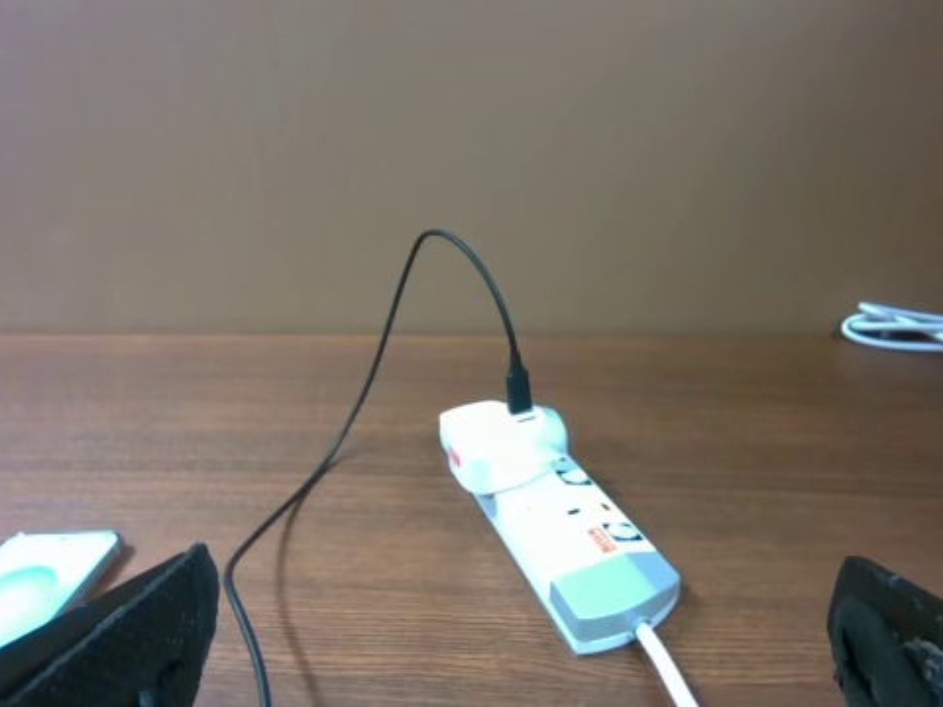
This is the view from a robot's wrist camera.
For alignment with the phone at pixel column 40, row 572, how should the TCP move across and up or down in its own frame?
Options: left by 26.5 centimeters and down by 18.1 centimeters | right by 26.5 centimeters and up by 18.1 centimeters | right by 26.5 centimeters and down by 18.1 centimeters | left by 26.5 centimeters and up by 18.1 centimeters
left by 26.5 centimeters and down by 18.1 centimeters
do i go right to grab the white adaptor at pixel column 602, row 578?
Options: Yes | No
Yes
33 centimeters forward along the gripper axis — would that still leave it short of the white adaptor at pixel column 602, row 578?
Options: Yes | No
No
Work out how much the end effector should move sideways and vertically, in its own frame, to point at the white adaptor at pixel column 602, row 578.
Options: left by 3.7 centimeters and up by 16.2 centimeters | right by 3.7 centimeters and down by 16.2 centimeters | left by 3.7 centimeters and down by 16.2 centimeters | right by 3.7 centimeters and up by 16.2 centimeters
right by 3.7 centimeters and down by 16.2 centimeters
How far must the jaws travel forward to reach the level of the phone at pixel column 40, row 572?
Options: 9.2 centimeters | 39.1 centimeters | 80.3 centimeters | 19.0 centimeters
19.0 centimeters
